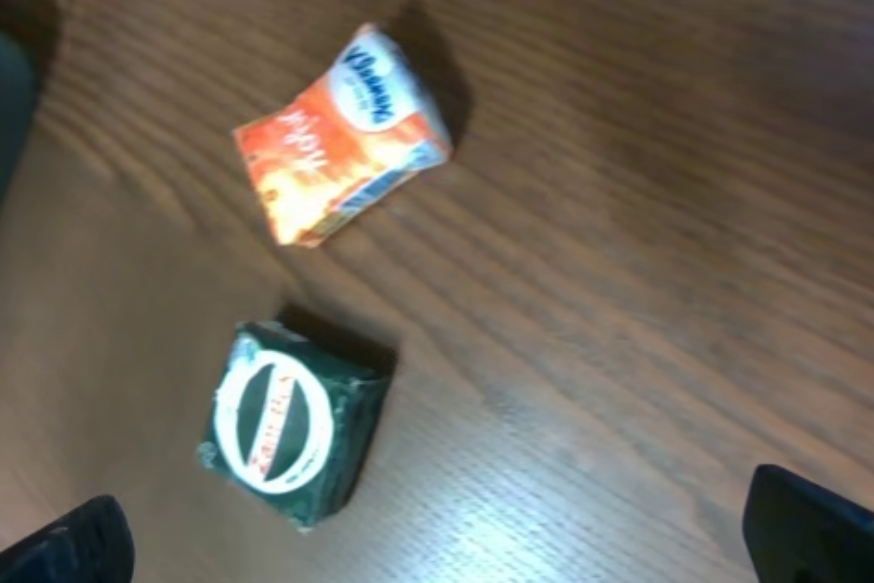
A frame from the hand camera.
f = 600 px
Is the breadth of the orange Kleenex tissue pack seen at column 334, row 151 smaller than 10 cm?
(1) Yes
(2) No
(1)
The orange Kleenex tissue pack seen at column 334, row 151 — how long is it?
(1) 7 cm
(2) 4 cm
(1)
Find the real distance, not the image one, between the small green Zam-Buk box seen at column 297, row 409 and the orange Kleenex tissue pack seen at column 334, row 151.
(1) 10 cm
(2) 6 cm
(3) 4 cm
(1)
